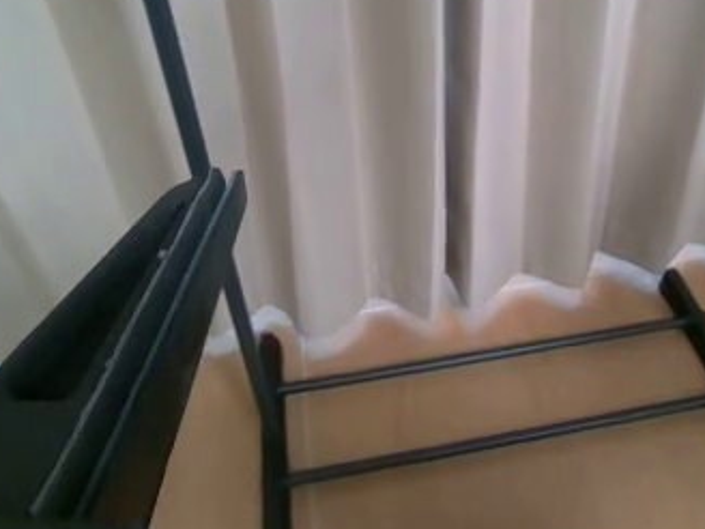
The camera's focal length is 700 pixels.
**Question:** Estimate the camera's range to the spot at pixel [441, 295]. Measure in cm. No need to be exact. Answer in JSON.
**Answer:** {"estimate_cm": 125}

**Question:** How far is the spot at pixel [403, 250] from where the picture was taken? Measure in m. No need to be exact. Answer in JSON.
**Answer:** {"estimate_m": 1.18}

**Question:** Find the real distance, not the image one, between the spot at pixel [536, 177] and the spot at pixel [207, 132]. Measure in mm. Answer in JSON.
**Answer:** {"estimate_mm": 529}

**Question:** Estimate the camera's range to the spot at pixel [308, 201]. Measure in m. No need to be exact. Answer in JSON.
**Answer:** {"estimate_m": 1.06}

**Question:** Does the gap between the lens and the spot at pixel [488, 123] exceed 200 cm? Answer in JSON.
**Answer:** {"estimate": false}

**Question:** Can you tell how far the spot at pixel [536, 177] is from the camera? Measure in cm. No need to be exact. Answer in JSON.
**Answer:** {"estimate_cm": 114}

